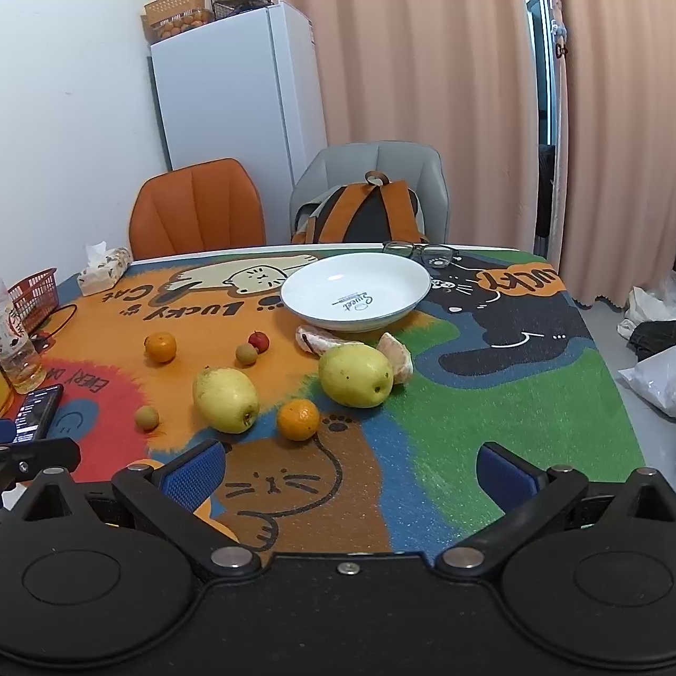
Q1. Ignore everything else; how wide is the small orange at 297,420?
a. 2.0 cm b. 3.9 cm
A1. b. 3.9 cm

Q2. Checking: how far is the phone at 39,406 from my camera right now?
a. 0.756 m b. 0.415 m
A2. b. 0.415 m

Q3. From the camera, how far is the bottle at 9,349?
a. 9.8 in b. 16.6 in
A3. b. 16.6 in

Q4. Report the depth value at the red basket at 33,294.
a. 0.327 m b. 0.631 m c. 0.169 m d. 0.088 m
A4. b. 0.631 m

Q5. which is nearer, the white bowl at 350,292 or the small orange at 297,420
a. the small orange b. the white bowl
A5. a. the small orange

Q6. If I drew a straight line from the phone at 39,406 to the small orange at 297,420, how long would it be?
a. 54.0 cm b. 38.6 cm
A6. b. 38.6 cm

